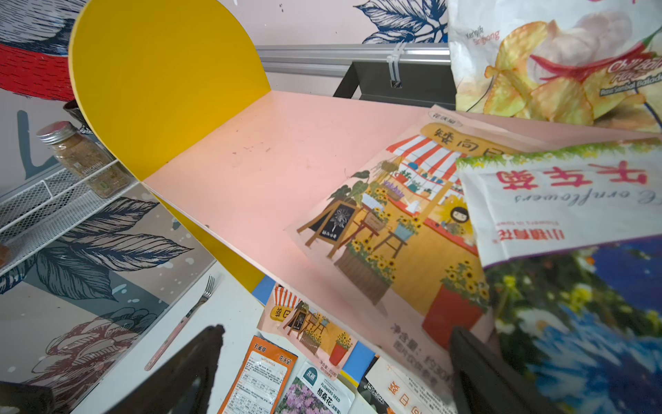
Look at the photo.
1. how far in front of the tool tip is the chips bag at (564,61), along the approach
Roughly 136 millimetres
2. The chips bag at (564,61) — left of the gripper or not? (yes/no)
No
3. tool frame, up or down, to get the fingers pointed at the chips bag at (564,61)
Up
